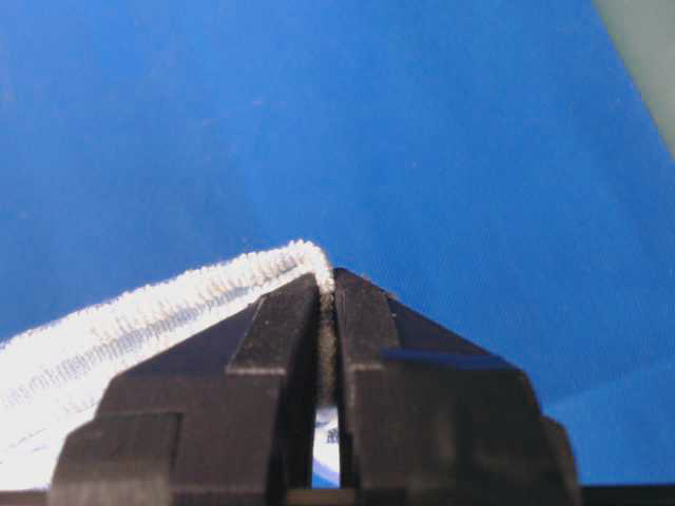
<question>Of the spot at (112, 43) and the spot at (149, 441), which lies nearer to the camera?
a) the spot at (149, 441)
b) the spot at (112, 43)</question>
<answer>a) the spot at (149, 441)</answer>
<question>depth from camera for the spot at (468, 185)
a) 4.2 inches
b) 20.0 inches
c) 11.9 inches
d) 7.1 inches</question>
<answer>c) 11.9 inches</answer>
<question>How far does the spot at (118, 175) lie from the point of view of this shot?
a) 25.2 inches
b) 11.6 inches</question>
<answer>b) 11.6 inches</answer>
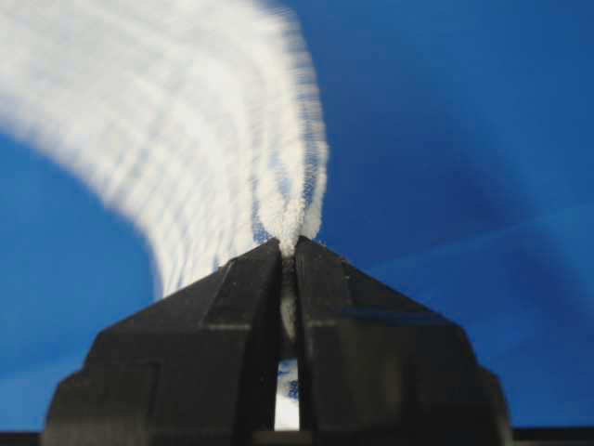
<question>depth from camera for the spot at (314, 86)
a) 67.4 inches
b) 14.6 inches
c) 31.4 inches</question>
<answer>b) 14.6 inches</answer>
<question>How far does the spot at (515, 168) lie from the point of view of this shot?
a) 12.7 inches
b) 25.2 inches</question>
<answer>a) 12.7 inches</answer>
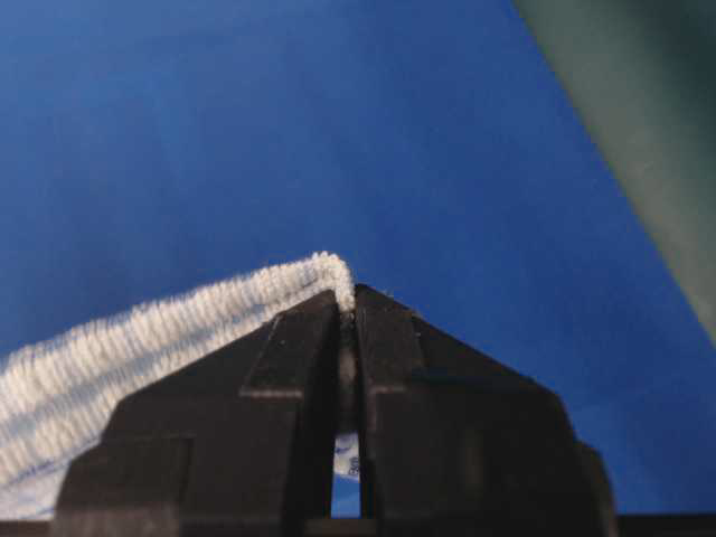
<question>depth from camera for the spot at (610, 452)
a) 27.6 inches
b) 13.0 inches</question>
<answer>b) 13.0 inches</answer>
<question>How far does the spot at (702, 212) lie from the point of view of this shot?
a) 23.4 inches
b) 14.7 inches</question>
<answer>b) 14.7 inches</answer>
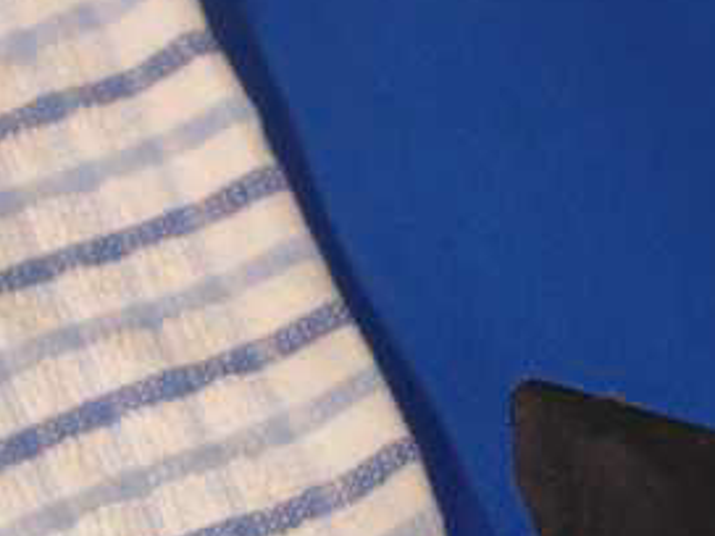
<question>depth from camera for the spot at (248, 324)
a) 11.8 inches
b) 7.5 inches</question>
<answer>a) 11.8 inches</answer>
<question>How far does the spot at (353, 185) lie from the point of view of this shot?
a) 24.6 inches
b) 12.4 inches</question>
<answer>b) 12.4 inches</answer>
